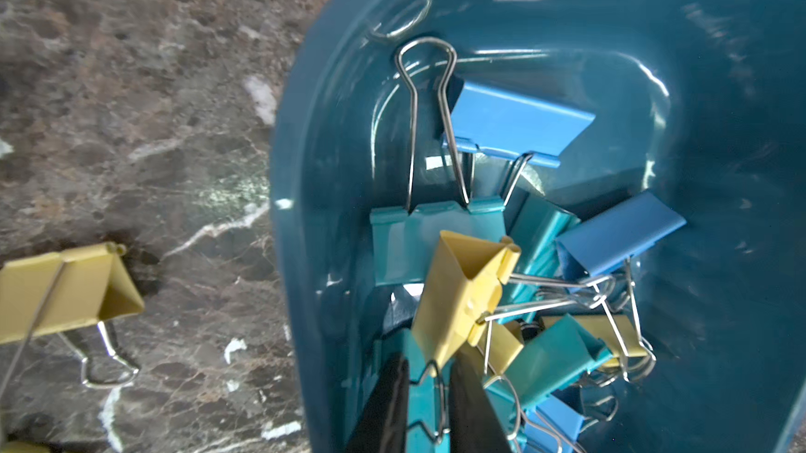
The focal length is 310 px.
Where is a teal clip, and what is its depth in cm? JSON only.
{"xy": [563, 353], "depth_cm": 12.7}
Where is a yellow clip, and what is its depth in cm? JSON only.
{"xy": [95, 290], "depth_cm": 10.2}
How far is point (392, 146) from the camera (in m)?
0.11
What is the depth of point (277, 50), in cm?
10.4
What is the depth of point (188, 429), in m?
0.14
